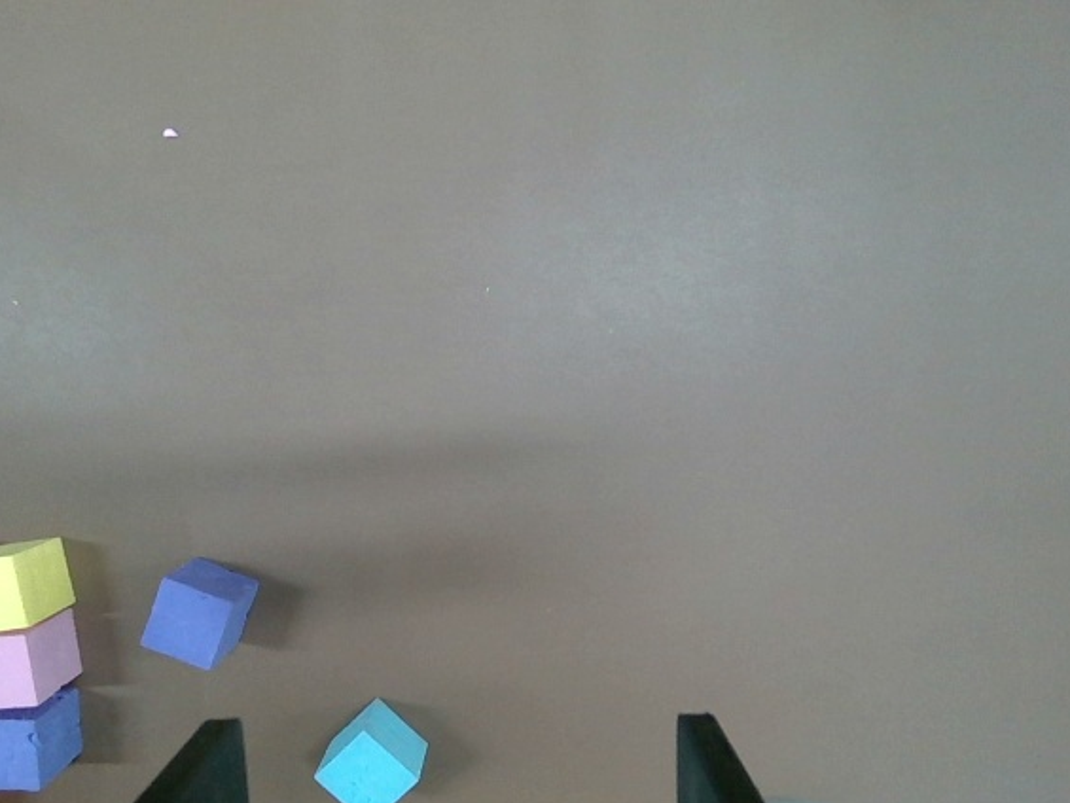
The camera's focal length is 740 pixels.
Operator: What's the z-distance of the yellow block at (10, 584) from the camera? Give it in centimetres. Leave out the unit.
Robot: 56.2
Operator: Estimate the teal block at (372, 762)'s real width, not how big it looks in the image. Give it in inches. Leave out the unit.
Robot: 3.2
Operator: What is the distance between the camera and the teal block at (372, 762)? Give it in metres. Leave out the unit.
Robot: 0.577
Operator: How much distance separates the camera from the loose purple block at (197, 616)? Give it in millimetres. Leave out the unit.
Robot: 561
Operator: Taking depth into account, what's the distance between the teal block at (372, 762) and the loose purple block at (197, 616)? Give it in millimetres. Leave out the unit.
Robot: 177
